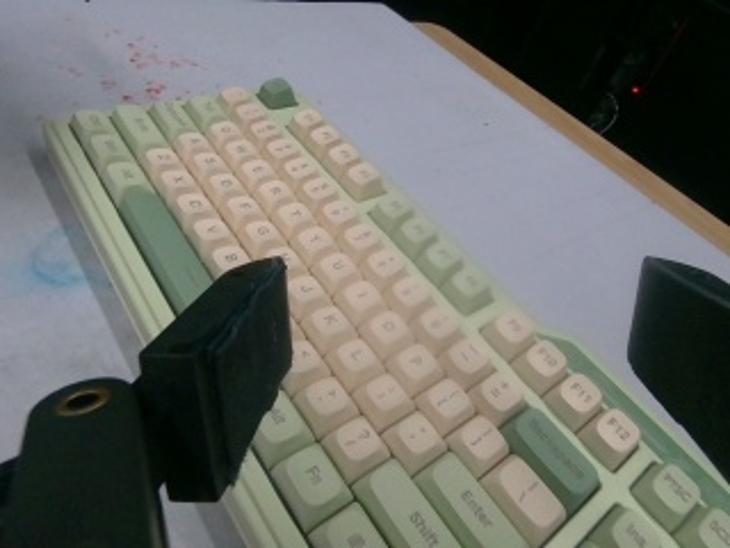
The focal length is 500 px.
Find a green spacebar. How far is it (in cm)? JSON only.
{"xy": [174, 266], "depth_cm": 19.8}
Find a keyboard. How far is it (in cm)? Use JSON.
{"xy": [457, 434], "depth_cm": 17.8}
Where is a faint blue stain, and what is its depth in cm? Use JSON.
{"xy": [53, 263], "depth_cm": 21.6}
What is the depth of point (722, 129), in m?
1.566
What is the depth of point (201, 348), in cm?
6.6
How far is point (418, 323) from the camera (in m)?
0.206
